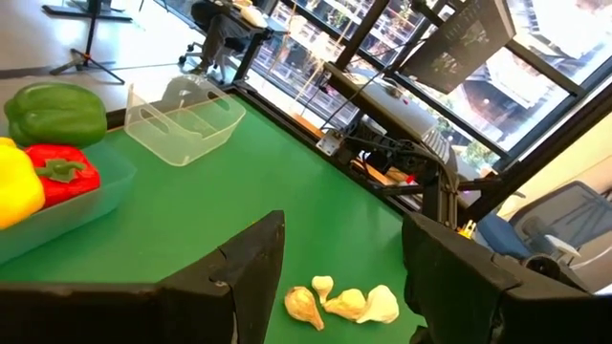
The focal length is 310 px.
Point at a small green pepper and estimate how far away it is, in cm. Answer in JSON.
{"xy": [55, 111], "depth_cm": 32.7}
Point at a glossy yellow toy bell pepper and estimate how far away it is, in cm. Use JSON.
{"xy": [22, 194], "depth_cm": 24.0}
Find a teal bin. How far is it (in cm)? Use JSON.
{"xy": [54, 221], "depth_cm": 31.2}
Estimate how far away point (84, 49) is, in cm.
218.5
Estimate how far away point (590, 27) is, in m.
2.868
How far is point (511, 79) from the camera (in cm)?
319.6
